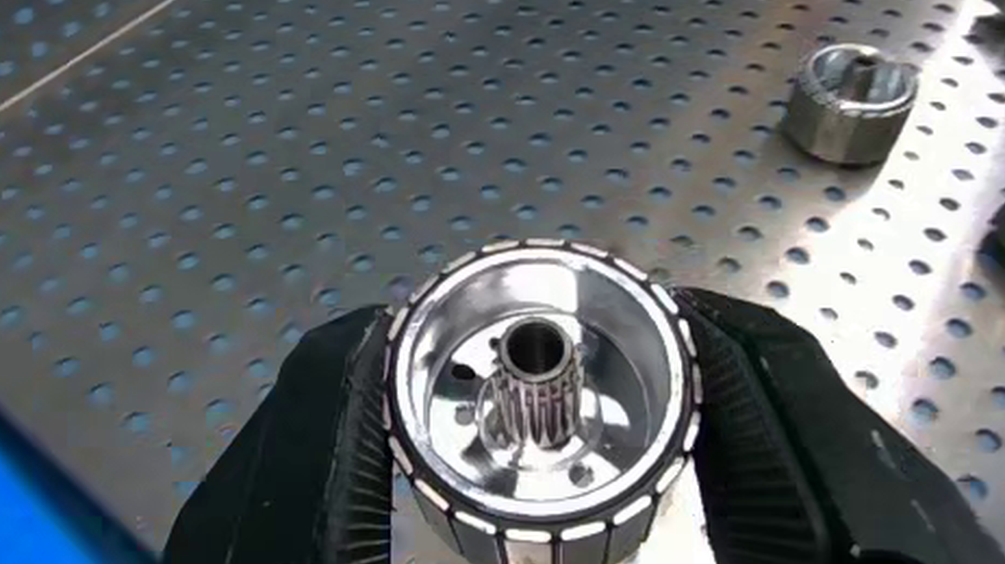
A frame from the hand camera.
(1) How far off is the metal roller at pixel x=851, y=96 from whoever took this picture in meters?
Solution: 0.269 m
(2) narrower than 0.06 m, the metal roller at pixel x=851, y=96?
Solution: yep
